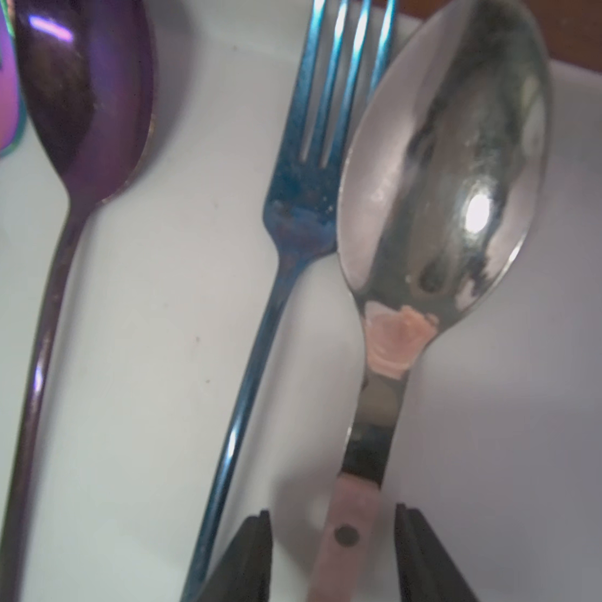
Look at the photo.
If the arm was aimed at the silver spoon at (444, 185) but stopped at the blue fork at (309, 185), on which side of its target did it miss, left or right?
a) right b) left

b)

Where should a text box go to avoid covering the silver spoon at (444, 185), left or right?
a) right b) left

b)

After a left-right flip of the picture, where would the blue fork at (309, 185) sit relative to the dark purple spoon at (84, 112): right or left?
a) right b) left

b)

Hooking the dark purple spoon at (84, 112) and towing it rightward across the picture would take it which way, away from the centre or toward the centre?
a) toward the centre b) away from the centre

a)

